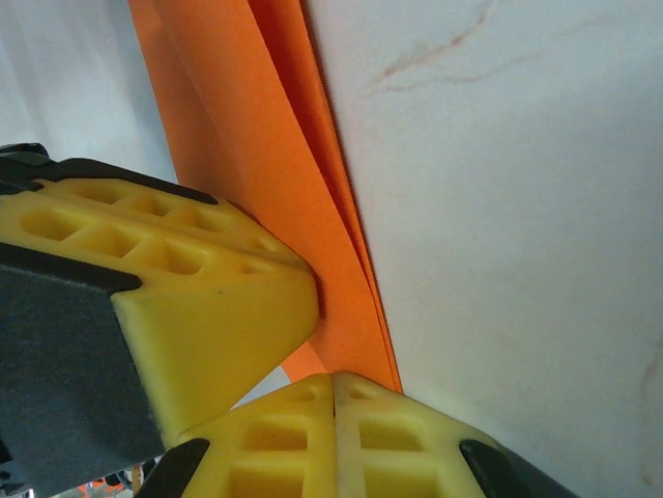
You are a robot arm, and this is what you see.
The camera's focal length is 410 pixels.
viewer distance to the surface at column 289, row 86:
7.5cm.
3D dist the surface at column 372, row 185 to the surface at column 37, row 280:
5.4cm.
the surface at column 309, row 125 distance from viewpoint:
7.4cm.
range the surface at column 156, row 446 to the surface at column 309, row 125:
6.6cm.
